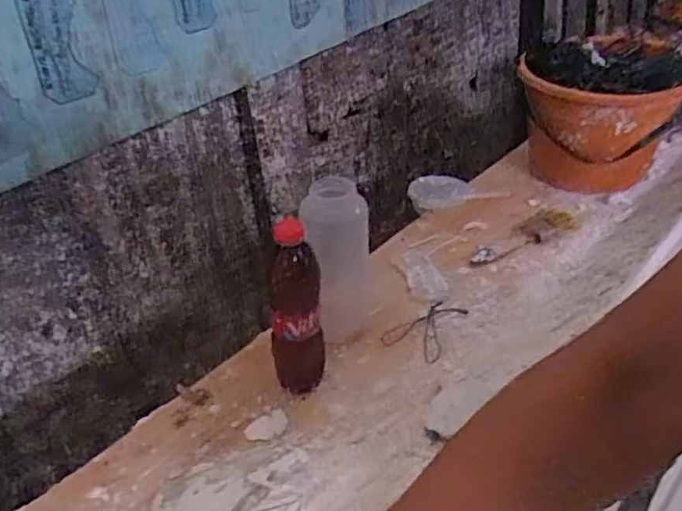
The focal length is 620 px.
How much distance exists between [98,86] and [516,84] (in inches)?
58.69

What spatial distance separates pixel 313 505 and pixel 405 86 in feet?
4.386

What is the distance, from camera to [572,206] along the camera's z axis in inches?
41.95

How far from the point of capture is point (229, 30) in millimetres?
1167

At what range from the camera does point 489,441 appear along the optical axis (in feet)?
1.316

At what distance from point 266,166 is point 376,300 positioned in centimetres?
60.4

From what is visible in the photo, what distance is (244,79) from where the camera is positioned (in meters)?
1.227

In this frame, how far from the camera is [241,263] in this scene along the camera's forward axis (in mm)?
1428

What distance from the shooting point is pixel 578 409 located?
1.283 ft

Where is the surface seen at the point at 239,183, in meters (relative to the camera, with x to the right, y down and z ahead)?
(-0.228, -0.160, 1.363)

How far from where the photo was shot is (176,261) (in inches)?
52.18

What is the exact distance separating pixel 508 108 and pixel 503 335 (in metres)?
1.474

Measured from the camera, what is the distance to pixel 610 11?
199.6 cm

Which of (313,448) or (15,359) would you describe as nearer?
(313,448)

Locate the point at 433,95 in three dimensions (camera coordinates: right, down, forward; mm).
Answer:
(269, -472, 1868)

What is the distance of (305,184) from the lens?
147.0cm

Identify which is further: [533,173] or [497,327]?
[533,173]

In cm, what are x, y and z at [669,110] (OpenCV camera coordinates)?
(49.1, -21.8, 98.3)

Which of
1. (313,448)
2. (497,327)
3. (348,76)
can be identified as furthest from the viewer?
(348,76)

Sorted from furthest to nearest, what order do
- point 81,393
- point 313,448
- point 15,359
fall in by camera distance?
1. point 81,393
2. point 15,359
3. point 313,448

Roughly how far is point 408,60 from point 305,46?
1.516 feet

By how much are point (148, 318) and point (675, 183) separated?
103.2 cm

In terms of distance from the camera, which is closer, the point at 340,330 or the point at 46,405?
the point at 340,330
